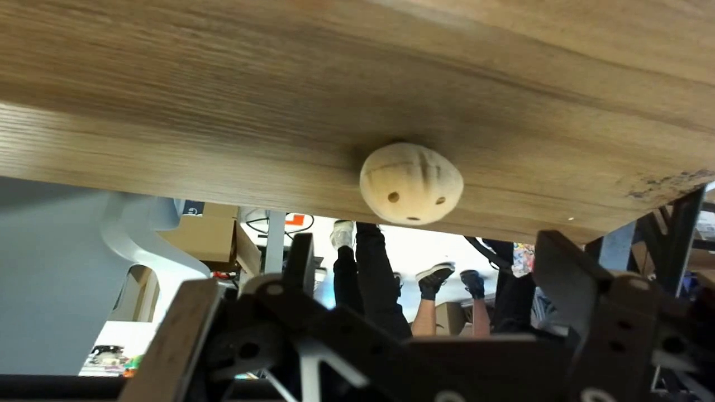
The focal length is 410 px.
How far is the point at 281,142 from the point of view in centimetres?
19.9

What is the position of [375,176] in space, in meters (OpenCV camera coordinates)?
(0.008, -0.012, 0.186)

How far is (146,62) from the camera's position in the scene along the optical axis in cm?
15.6

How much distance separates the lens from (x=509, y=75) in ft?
0.540

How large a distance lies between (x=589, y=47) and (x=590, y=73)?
0.014 meters

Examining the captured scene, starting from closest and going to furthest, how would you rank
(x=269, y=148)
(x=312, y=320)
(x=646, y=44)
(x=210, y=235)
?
(x=312, y=320) < (x=646, y=44) < (x=269, y=148) < (x=210, y=235)

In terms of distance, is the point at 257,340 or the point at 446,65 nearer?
the point at 257,340

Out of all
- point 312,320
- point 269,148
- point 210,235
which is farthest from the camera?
point 210,235

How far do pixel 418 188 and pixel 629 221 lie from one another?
186mm

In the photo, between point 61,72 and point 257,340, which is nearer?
point 257,340

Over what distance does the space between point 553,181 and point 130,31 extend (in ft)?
0.710

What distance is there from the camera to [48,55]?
0.153 meters

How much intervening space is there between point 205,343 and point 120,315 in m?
1.245

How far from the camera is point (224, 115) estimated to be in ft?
0.595

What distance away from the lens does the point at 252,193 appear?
0.775 ft

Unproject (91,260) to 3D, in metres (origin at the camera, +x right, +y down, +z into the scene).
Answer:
(-0.270, 0.059, 0.417)

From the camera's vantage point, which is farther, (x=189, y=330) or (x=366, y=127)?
(x=366, y=127)

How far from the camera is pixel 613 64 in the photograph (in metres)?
0.160

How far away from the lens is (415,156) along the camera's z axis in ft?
0.599

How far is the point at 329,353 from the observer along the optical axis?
8.6 cm

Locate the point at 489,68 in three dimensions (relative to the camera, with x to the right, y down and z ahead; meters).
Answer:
(0.052, -0.053, 0.162)

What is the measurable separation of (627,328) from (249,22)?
0.468 ft

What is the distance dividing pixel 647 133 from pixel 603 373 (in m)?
0.168
